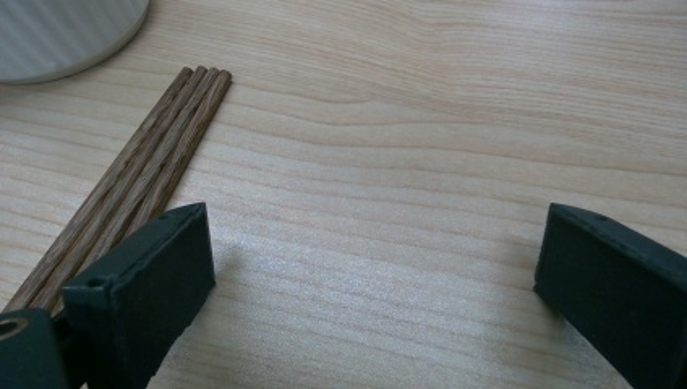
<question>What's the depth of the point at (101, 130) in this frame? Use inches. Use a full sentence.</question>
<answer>Looking through the camera, the point at (101, 130) is about 4.8 inches away.</answer>
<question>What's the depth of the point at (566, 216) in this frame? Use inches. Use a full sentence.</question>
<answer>Looking through the camera, the point at (566, 216) is about 2.9 inches away.</answer>
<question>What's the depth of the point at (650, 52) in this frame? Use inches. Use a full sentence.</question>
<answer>Looking through the camera, the point at (650, 52) is about 5.5 inches away.</answer>
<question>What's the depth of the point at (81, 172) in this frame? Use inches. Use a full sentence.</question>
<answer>Looking through the camera, the point at (81, 172) is about 4.5 inches away.</answer>
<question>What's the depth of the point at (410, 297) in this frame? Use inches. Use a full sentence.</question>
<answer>Looking through the camera, the point at (410, 297) is about 3.8 inches away.</answer>
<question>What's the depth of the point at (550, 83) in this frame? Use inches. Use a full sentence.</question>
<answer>Looking through the camera, the point at (550, 83) is about 5.2 inches away.</answer>
